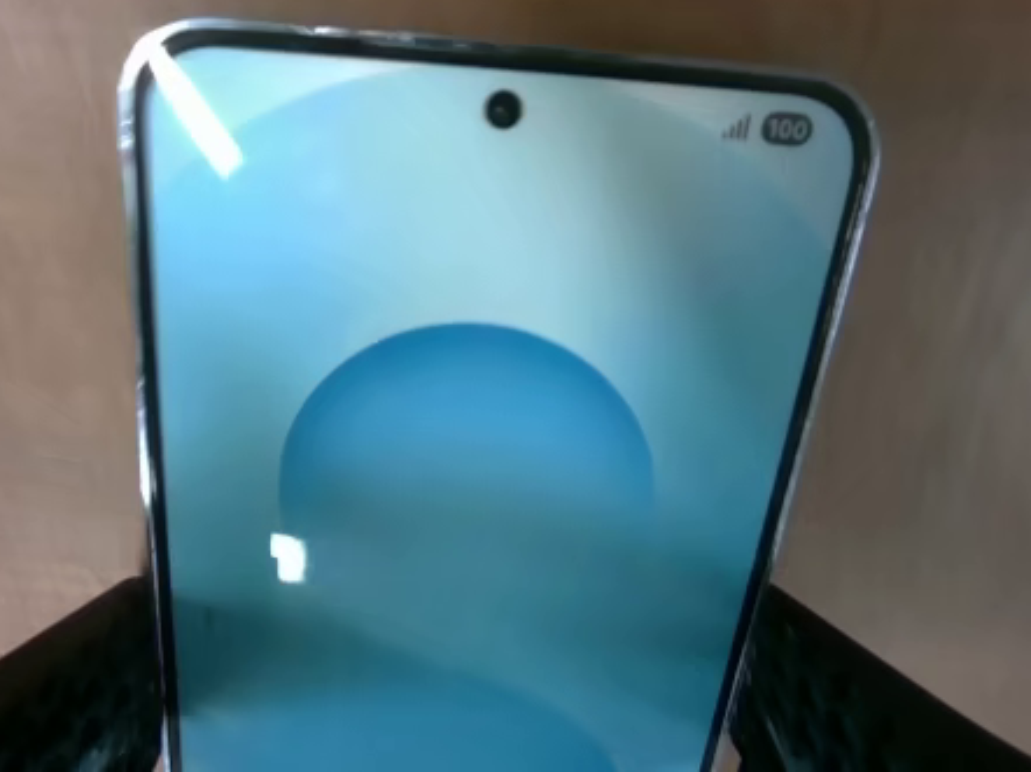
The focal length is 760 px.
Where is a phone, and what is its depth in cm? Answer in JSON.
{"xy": [491, 248], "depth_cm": 7.2}
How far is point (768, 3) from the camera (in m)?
0.075
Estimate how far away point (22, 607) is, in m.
0.098
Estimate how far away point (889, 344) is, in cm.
8.7
